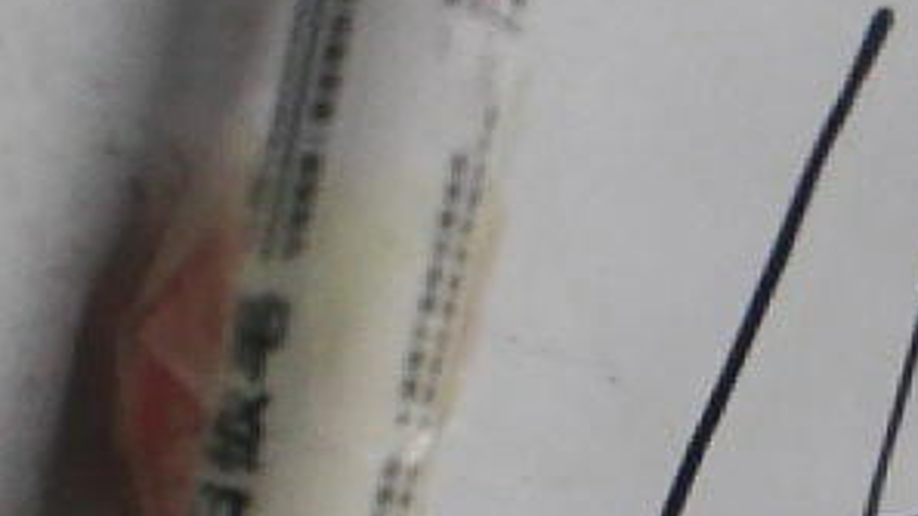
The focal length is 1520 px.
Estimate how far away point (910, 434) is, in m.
0.185
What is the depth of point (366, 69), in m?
0.099
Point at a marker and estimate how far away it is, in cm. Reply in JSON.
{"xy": [369, 202], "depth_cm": 9.9}
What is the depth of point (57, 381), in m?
0.113
